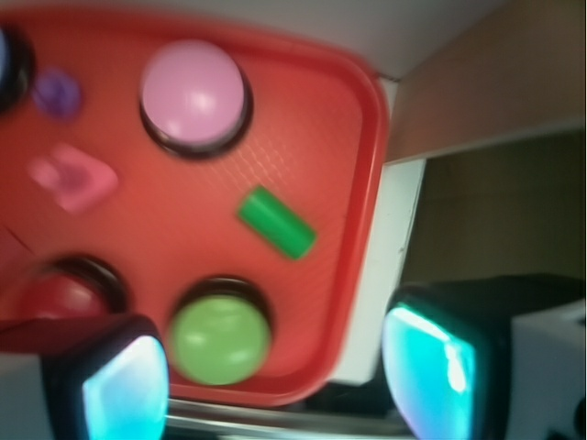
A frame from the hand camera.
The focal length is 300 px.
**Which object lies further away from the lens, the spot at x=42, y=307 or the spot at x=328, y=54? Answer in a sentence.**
It's the spot at x=328, y=54.

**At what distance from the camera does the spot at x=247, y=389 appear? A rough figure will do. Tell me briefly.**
Close to 244 mm.

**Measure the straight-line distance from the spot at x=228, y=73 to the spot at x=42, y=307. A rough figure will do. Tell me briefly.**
~217 mm

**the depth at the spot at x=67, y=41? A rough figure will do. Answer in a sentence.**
Its depth is about 223 mm.

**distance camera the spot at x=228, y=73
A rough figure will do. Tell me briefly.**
Roughly 218 mm.

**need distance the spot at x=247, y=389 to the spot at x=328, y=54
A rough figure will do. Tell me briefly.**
approx 282 mm

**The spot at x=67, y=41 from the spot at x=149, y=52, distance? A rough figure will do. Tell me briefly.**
Looks like 68 mm.

